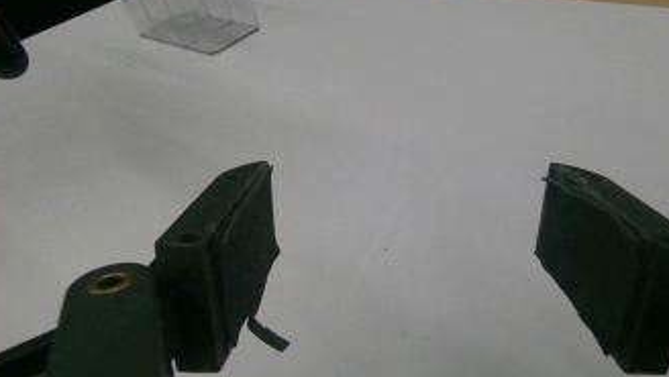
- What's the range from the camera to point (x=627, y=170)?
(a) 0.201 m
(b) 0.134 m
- a
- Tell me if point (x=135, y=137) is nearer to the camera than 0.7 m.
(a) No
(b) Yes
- b
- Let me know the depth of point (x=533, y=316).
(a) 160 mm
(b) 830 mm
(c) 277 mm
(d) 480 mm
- a
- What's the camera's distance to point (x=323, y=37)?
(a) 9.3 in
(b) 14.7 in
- b
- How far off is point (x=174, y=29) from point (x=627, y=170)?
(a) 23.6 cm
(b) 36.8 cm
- b
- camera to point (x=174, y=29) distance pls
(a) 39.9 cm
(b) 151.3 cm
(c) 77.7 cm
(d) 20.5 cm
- a
